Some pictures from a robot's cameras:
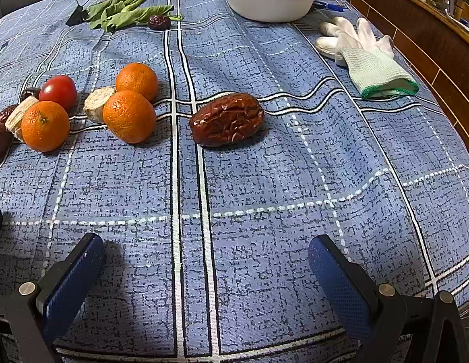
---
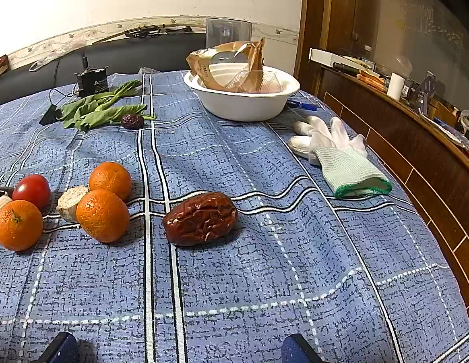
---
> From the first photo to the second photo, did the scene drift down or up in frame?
down
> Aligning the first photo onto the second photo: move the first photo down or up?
down
